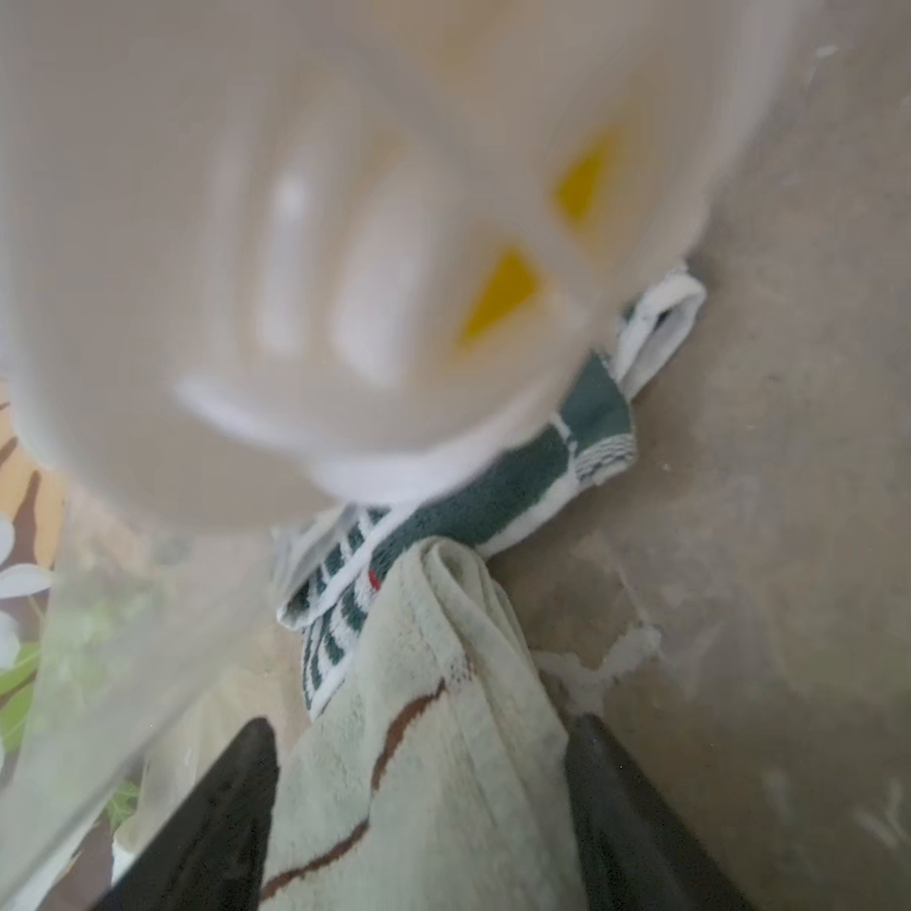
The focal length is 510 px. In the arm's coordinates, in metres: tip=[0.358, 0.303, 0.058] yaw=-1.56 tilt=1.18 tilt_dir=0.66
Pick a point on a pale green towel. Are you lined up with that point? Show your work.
Pale green towel: at (426, 646)
Going straight down, the gripper lands at: (487, 740)
Gap right in the image ~ -0.017 m
Gap up in the image ~ 0.017 m
Image right, in the arm's axes = (cos(yaw), sin(yaw)) = (cos(-1.56), sin(-1.56)) = (0.011, -1.000)
Image up, in the arm's axes = (-sin(yaw), cos(yaw)) = (1.000, 0.011)
Move = gap right * image right + gap up * image up = -0.017 * (0.011, -1.000) + 0.017 * (1.000, 0.011) = (0.017, 0.017) m
Goal = tip + move = (0.358, 0.303) + (0.017, 0.017) = (0.375, 0.320) m
Distance to move = sqrt(0.017**2 + 0.017**2) = 0.024 m
Lined up (within 0.02 m)? 0.024 >= 0.02, so no
